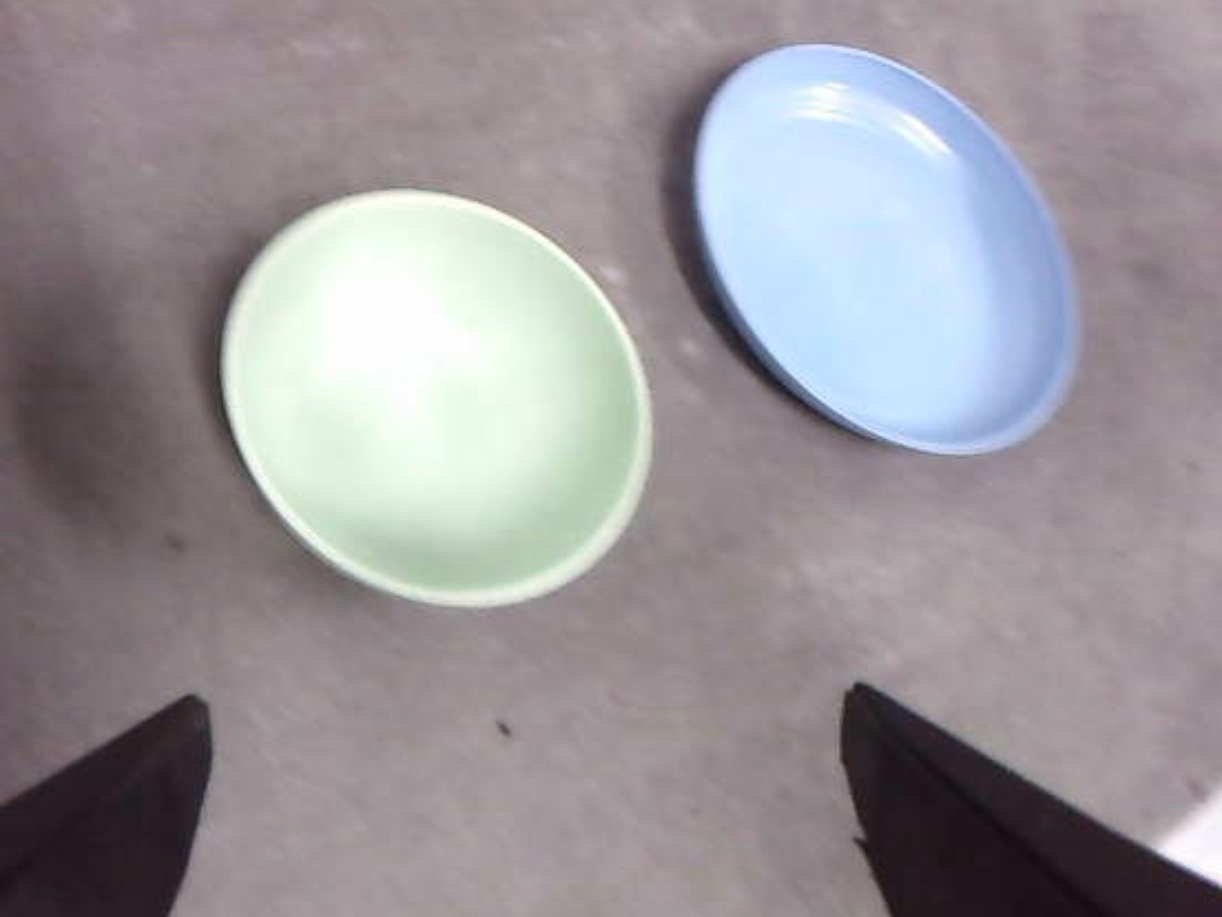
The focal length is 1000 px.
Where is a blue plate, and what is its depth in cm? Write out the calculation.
Location: (888, 246)
Edge pixels: (717, 89), (1046, 417)
Size in the image = √((1046 − 717)² + (417 − 89)²) = 465 px
True size ≈ 20.7 cm
Distance = focal length × true size / size in the image = 1000 × 20.7 / 465 = 44.5 cm
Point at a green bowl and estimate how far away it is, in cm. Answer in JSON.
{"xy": [437, 399], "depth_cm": 36.4}
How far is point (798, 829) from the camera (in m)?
0.371
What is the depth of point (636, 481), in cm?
32.8
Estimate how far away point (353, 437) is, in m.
0.348
